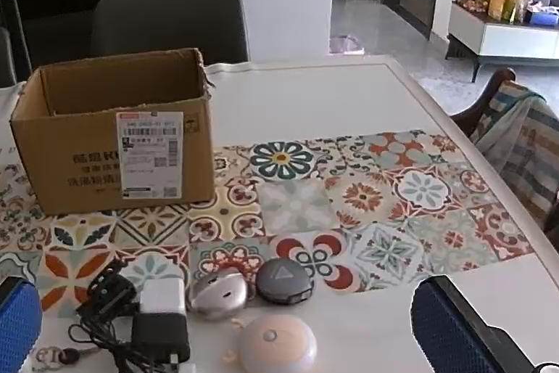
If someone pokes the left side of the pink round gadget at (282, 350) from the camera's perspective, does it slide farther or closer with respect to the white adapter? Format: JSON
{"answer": "farther"}

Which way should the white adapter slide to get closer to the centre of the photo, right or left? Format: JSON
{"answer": "right"}

